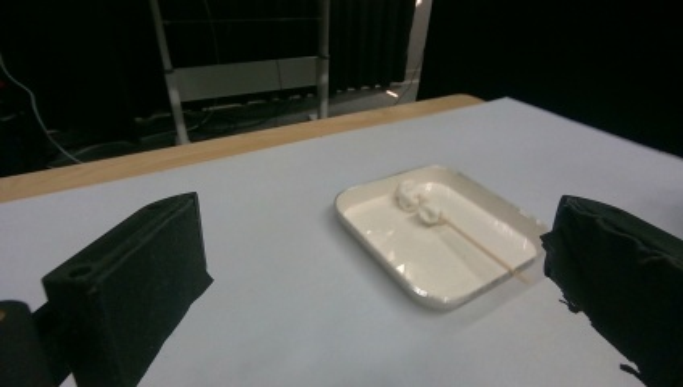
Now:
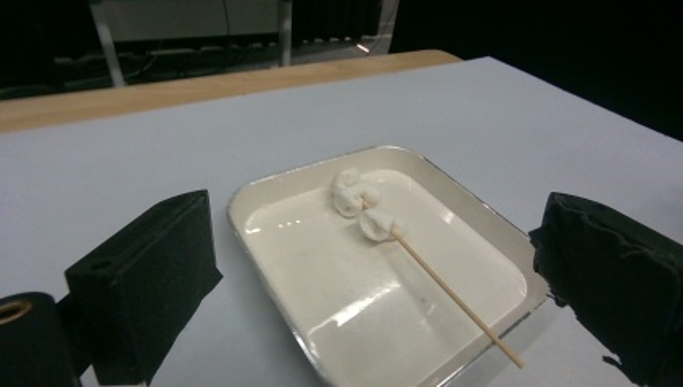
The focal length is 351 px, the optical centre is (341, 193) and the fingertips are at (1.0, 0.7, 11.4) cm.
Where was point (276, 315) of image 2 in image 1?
[370, 263]
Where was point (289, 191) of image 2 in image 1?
[368, 196]
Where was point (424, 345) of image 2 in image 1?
[466, 279]
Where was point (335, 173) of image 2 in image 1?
[398, 184]
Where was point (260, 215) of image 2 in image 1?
[350, 211]
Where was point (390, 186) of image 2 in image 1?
[436, 192]
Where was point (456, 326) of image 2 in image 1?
[488, 270]
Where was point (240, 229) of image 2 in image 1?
[342, 218]
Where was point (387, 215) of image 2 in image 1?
[436, 207]
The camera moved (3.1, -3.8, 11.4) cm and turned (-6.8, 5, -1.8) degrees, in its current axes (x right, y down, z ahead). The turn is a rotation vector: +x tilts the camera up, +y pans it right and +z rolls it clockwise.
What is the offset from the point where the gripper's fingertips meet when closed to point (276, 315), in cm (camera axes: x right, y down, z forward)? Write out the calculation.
Match in image 1: (370, 263)
Lens distortion: small
Corrected for the turn = (370, 263) rotated by (6.8, -5, 1.8) degrees = (338, 221)
Disparity in y = 221 - 315 = -94 px
Pixels from centre = 221 - 193 = 28 px
Depth = (focal length * move down - pixels from centre * move ahead) / disparity = (351 * (-3.8) - 28 * 11.4) / (-94) = (-1333.8 - 319.2) / (-94) = -1653 / (-94) = 17.6 cm
Right of the camera = (x - centre x) * depth / focal length = (276 - 341) * 17.6 / 351 = -3.3 cm
Down from the camera = (y - centre y) * depth / focal length = (315 - 193) * 17.6 / 351 = 6.1 cm
Offset = (right, down, depth) - fingertips = (-3.3, 6.1, 17.6) - (1.0, 0.7, 11.4) = (-4.3, 5.4, 6.2) cm
Would the fingertips close on that exact spot? no
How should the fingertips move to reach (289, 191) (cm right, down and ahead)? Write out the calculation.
Match in image 1: (368, 196)
Lens distortion: small
Corrected for the turn = (368, 196) rotated by (6.8, -5, 1.8) degrees = (338, 155)
Disparity in x = 338 - 289 = 49 px
Pixels from centre = 338 - 341 = -3 px
Depth = (focal length * move right - pixels from centre * move ahead) / disparity = (351 * 3.1 - (-3) * 11.4) / 49 = (1088.1 - (-34.2)) / 49 = 1122.3 / 49 = 22.9 cm
Right of the camera = (x - centre x) * depth / focal length = (289 - 341) * 22.9 / 351 = -3.4 cm
Down from the camera = (y - centre y) * depth / focal length = (191 - 193) * 22.9 / 351 = -0.1 cm
Offset = (right, down, depth) - fingertips = (-3.4, -0.1, 22.9) - (1.0, 0.7, 11.4) = (-4.4, -0.8, 11.5) cm
Would the fingertips close on that exact spot? no
